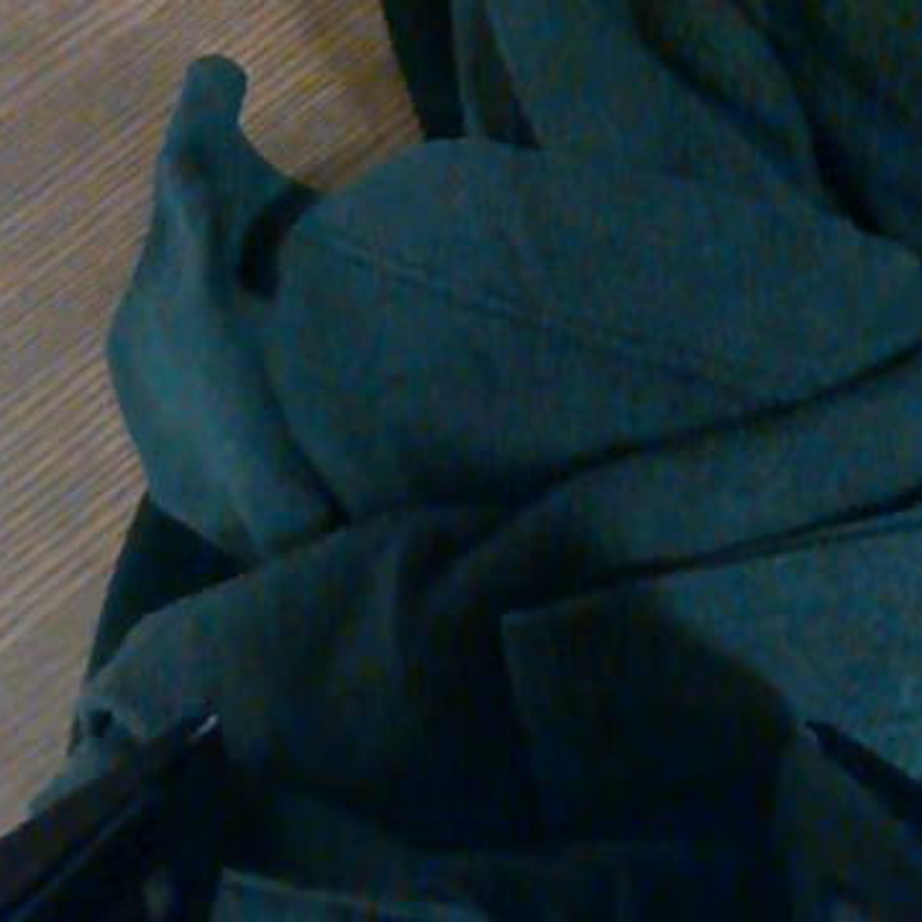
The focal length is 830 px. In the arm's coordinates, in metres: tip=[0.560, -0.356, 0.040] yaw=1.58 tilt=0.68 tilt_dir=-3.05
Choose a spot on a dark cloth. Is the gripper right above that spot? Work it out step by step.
Dark cloth: at (756, 408)
Where the gripper would land: (502, 761)
Offset right in the image ~ 0.032 m
Offset up in the image ~ 0.043 m
Image right, in the arm's axes = (cos(yaw), sin(yaw)) = (cos(1.58), sin(1.58)) = (-0.009, 1.000)
Image up, in the arm's axes = (-sin(yaw), cos(yaw)) = (-1.000, -0.009)
Move = offset right * image right + offset up * image up = 0.032 * (-0.009, 1.000) + 0.043 * (-1.000, -0.009) = (-0.043, 0.032) m
New position = tip + move = (0.560, -0.356) + (-0.043, 0.032) = (0.517, -0.324) m
Distance to move = sqrt((-0.043)**2 + 0.032**2) = 0.054 m
Lined up (within 0.02 m)? 0.054 >= 0.02, so no
